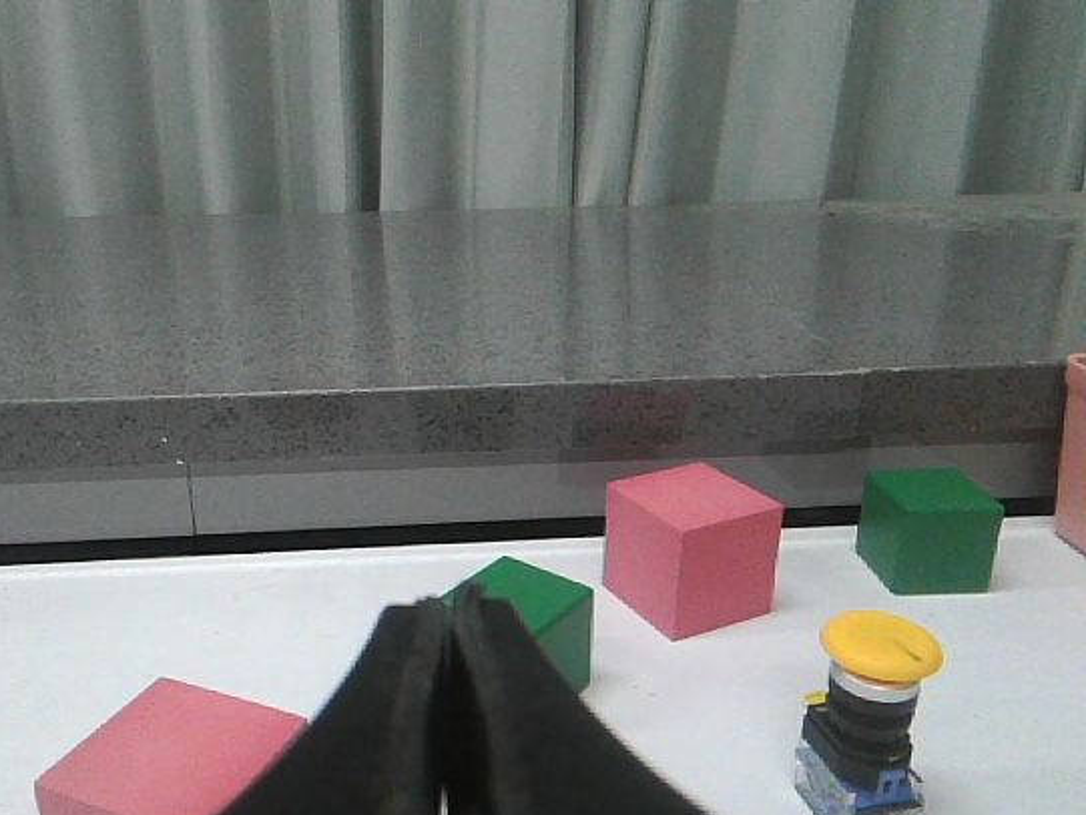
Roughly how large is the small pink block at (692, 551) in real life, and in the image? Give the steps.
Actual size ≈ 8.7 cm
Edges: (690, 635), (695, 465)
Size in pixels = √((695 - 690)² + (635 - 465)²) = 170 px
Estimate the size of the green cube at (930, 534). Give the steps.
Actual size ≈ 6.7 cm
Edges: (930, 468), (930, 593)
Size in pixels = 593 - 468 = 125 px
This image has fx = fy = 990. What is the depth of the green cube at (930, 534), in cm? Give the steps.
Distance from the camera = focal length × actual size / size in pixels = 990 × 6.7 / 125 = 53.1 cm
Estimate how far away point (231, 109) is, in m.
1.034
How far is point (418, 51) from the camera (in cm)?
102.1
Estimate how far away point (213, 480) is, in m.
0.549
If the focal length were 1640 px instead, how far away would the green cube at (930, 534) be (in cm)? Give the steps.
Distance from the camera = focal length × actual size / size in pixels = 1640 × 6.7 / 125 = 87.9 cm
